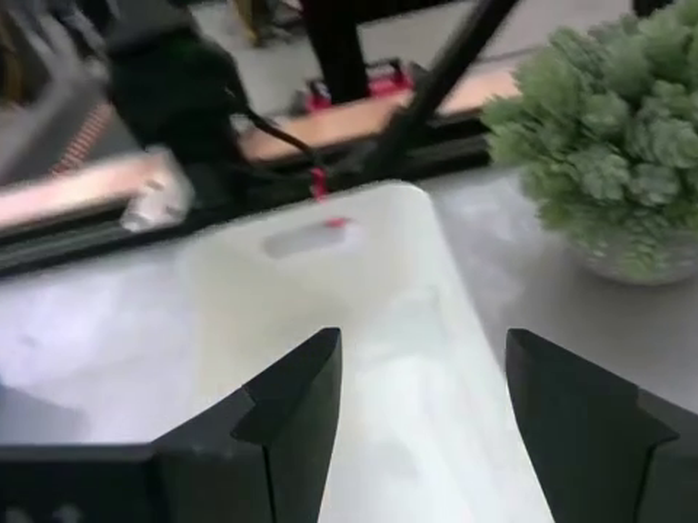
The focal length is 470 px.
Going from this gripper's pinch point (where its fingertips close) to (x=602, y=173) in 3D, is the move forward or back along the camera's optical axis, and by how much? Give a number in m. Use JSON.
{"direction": "forward", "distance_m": 0.094}

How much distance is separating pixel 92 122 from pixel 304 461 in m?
3.48

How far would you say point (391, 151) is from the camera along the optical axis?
375 millimetres

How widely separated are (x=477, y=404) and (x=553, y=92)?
16.0 centimetres

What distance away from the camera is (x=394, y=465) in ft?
0.74

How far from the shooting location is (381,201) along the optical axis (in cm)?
26.7

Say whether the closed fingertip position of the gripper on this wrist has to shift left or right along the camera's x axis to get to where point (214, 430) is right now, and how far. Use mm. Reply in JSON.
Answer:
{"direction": "left", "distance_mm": 35}

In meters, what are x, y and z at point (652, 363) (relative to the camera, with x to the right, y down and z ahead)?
(0.154, 0.052, 0.226)

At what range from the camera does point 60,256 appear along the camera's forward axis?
429 mm

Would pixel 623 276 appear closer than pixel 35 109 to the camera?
Yes

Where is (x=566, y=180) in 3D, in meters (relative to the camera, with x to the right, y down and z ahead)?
(0.106, -0.039, 0.222)

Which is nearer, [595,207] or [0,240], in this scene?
[595,207]

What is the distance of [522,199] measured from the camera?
340mm

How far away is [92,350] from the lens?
1.113ft

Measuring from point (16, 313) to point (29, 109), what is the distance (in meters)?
3.58

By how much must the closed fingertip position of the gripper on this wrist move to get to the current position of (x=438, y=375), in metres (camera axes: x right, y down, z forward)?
(0.031, 0.042, 0.145)

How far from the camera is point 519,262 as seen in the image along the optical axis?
29.8 cm

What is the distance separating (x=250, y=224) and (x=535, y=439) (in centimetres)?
21.1

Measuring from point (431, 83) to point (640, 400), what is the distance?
32.2 cm

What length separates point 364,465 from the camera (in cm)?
22.9

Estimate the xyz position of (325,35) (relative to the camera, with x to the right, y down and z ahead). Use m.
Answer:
(-0.032, -0.315, 0.661)

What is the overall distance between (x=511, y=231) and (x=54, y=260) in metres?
0.39

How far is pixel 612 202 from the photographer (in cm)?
21.2

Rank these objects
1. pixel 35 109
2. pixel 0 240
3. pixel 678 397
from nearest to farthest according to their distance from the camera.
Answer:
pixel 678 397
pixel 0 240
pixel 35 109

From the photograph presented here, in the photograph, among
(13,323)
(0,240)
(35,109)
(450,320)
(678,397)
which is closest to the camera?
(678,397)

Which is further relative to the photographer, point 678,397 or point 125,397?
point 125,397

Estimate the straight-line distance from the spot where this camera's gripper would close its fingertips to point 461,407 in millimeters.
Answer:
146
